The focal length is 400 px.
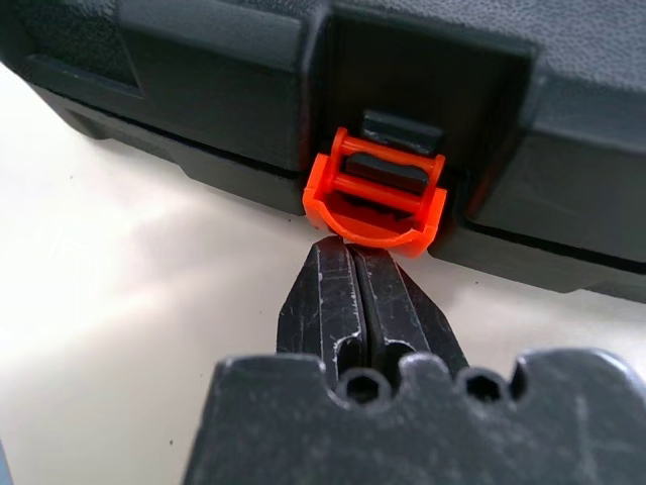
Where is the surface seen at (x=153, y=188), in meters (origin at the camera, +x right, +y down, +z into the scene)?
(-0.052, -0.016, 0.127)

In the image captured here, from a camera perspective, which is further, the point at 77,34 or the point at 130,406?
the point at 130,406

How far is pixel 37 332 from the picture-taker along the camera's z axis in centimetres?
10.8

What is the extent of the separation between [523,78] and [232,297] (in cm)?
8.6

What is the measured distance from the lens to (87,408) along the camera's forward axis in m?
0.101

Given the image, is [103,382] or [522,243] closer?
[522,243]

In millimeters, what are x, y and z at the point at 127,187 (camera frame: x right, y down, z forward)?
(-61, -17, 127)

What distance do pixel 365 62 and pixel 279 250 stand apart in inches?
2.52

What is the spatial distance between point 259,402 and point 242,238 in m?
0.077

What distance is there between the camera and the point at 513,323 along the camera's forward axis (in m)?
0.100

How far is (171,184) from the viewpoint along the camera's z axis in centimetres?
12.8

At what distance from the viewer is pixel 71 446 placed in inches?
3.83

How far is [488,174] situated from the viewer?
0.223 feet

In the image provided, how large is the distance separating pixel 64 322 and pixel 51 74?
0.210 ft

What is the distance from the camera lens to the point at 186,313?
4.35 inches

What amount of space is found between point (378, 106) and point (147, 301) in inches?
3.20

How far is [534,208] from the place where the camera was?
0.069m

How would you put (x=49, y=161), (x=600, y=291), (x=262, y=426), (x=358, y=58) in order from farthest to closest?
(x=49, y=161) > (x=600, y=291) > (x=358, y=58) > (x=262, y=426)

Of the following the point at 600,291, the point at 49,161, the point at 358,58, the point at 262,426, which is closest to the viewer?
the point at 262,426

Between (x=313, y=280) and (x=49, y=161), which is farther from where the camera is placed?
(x=49, y=161)

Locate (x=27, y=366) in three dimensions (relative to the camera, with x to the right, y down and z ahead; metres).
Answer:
(-0.077, 0.033, 0.105)

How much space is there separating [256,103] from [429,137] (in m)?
0.032

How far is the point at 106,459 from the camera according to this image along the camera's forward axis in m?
0.096
